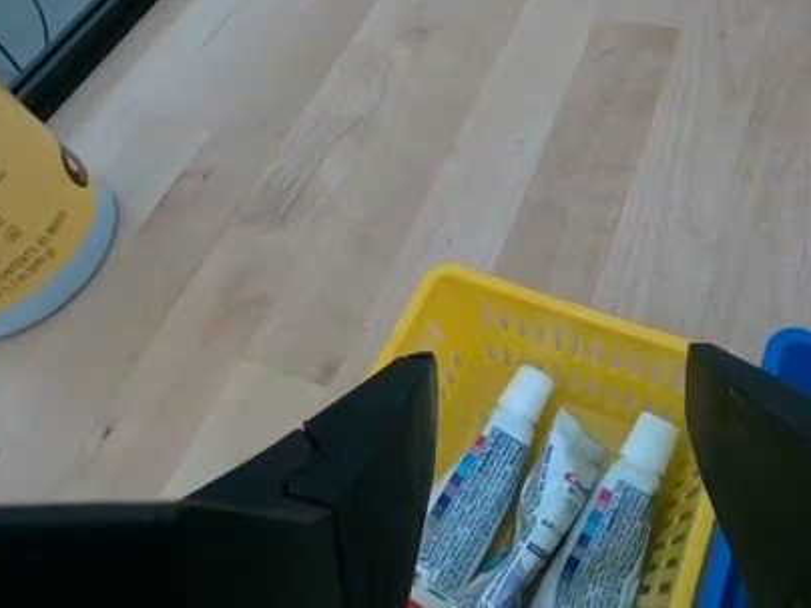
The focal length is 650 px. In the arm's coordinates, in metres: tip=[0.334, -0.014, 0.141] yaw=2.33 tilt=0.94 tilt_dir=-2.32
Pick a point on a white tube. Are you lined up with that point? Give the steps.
White tube: pixel (593, 576)
Going straight down, the gripper lands at: (559, 525)
Offset right in the picture ≈ 0.010 m
Offset up in the picture ≈ -0.015 m
Picture right, in the arm's axes = (cos(yaw), sin(yaw)) = (cos(2.33), sin(2.33)) = (-0.688, 0.725)
Picture up, in the arm's axes = (-sin(yaw), cos(yaw)) = (-0.725, -0.688)
Move = offset right * picture right + offset up * picture up = 0.010 * (-0.688, 0.725) + (-0.015) * (-0.725, -0.688) = (0.004, 0.018) m
Target = tip + move = (0.334, -0.014) + (0.004, 0.018) = (0.338, 0.004) m
Length of the move = sqrt(0.004^2 + 0.018^2) = 0.018 m
Lined up (within 0.02 m)? 0.018 < 0.02, so yes
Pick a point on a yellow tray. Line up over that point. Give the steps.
Yellow tray: pixel (488, 326)
Going straight down, the gripper lands at: (559, 525)
Offset right in the picture ≈ -0.024 m
Offset up in the picture ≈ 0.071 m
Picture right, in the arm's axes = (cos(yaw), sin(yaw)) = (cos(2.33), sin(2.33)) = (-0.688, 0.725)
Picture up, in the arm's axes = (-sin(yaw), cos(yaw)) = (-0.725, -0.688)
Move = offset right * picture right + offset up * picture up = -0.024 * (-0.688, 0.725) + 0.071 * (-0.725, -0.688) = (-0.035, -0.066) m
Target = tip + move = (0.334, -0.014) + (-0.035, -0.066) = (0.299, -0.080) m
Length of the move = sqrt((-0.035)^2 + (-0.066)^2) = 0.075 m
Lined up already (within 0.02 m)? 0.075 >= 0.02, so no
